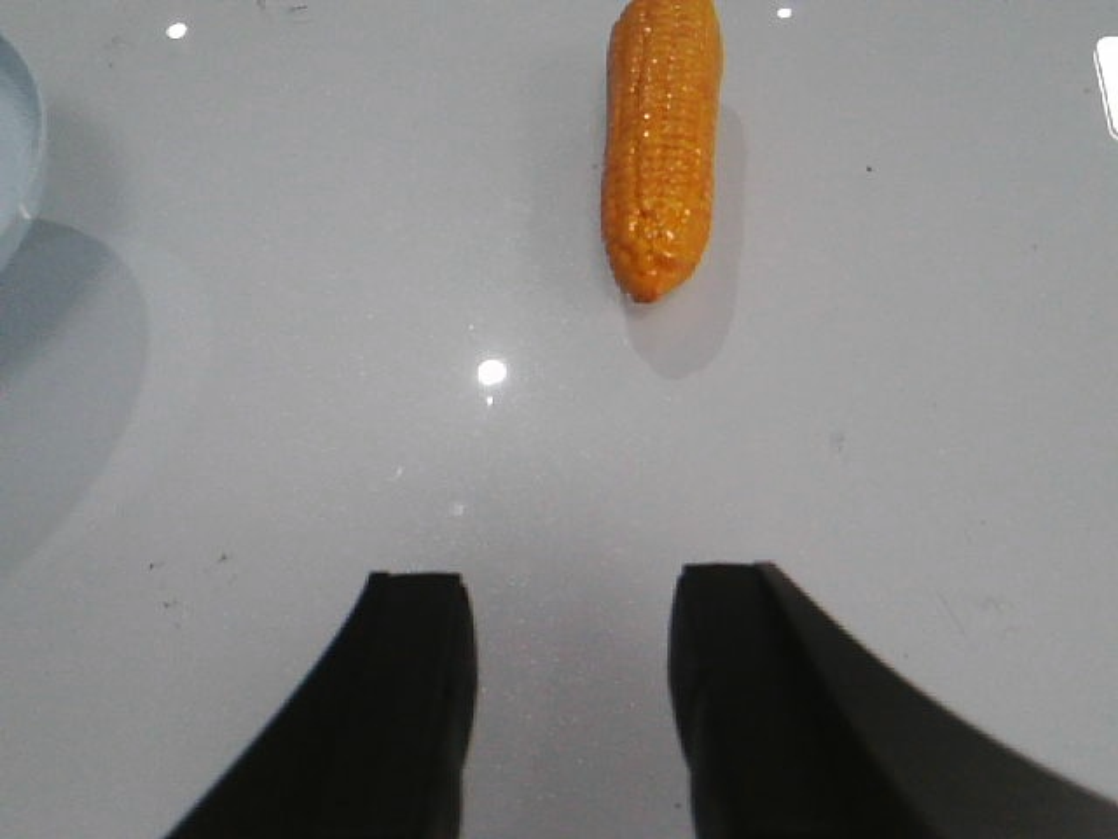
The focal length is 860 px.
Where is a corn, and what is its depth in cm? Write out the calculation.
Location: (666, 42)
Endpoints: (607, 147), (714, 153)
Apparent span = sqrt((714 - 607)^2 + (153 - 147)^2) = 107 px
Physical span ≈ 3.7 cm
Distance = focal length * physical span / apparent span = 860 * 3.7 / 107 = 29.7 cm
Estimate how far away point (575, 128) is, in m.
0.360
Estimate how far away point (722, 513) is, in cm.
26.9
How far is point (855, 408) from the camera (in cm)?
28.2
